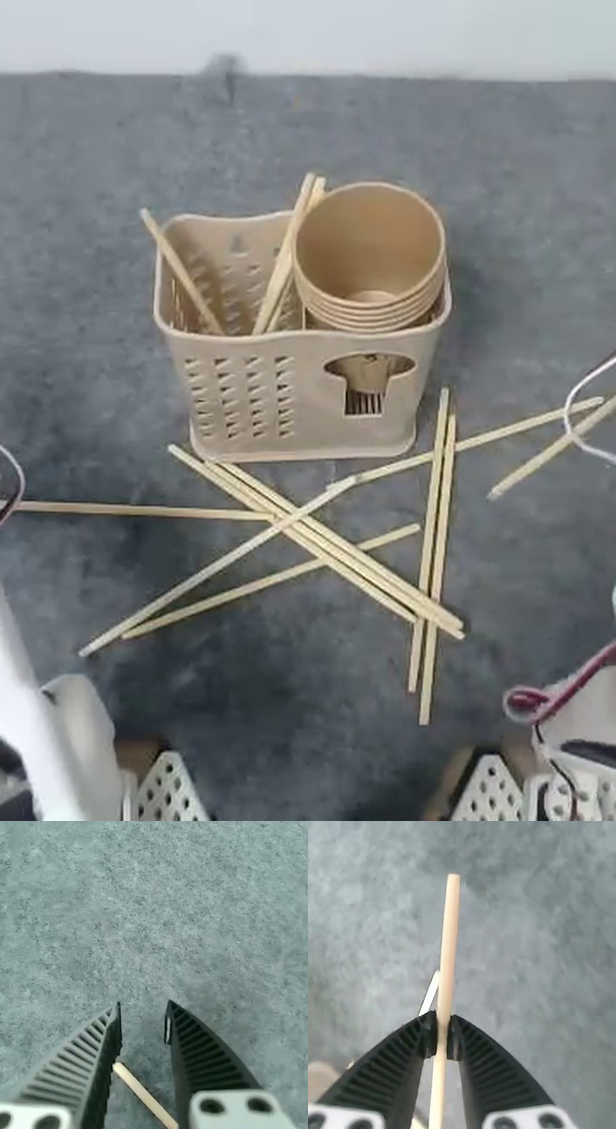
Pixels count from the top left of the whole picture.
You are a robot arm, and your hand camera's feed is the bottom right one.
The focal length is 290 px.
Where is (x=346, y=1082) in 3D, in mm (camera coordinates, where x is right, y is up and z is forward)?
(-34, -32, 85)

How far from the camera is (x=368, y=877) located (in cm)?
20.9

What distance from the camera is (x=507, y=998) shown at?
0.676ft

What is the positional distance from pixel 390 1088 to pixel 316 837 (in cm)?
20.2

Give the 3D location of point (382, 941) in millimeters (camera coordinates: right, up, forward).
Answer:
(-59, 25, 216)

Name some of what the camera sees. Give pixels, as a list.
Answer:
- chopstick [449,923]

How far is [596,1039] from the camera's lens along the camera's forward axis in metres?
0.200

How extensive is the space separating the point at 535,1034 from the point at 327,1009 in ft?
0.543

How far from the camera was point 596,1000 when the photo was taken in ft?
0.639

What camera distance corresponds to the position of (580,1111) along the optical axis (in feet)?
0.701

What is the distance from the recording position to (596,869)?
0.179 m

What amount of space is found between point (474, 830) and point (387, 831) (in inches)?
2.38

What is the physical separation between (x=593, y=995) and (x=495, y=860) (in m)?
0.111

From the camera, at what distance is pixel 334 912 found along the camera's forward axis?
0.220 meters

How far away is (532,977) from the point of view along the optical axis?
0.655ft

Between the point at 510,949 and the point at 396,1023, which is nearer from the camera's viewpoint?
the point at 510,949

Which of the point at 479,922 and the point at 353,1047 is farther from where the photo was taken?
the point at 353,1047

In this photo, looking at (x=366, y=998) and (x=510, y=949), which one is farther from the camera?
(x=366, y=998)
